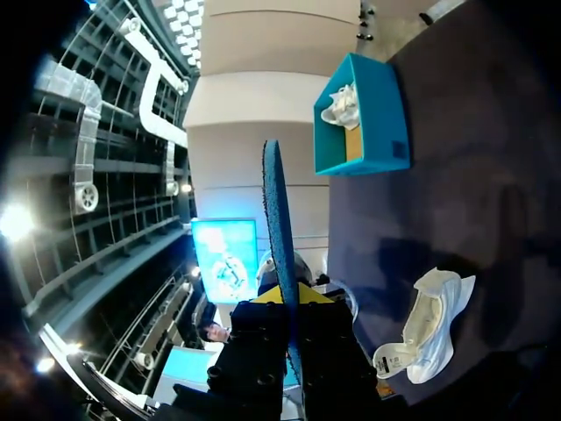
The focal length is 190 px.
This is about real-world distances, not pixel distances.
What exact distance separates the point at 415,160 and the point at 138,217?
6.067 m

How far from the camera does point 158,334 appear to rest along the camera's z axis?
350.5 cm

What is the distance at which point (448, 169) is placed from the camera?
0.256 meters

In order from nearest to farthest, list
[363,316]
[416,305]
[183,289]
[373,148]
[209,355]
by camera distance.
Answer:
1. [416,305]
2. [373,148]
3. [363,316]
4. [209,355]
5. [183,289]

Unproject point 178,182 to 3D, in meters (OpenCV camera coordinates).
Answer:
(-4.159, -1.200, 5.718)

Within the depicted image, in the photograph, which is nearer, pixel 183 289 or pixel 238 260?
pixel 238 260

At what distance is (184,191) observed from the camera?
5.907m

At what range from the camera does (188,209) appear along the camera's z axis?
6.020m

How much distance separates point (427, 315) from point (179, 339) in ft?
23.692

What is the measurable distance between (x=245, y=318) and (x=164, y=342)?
6.544m

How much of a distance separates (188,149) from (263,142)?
2.477 ft

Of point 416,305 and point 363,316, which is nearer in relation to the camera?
point 416,305

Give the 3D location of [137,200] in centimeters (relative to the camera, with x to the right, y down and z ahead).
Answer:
(-450.3, -44.8, 392.5)

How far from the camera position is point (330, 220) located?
946 millimetres

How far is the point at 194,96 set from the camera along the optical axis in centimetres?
140.1

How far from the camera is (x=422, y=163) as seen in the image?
328 millimetres

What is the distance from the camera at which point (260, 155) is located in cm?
171.1
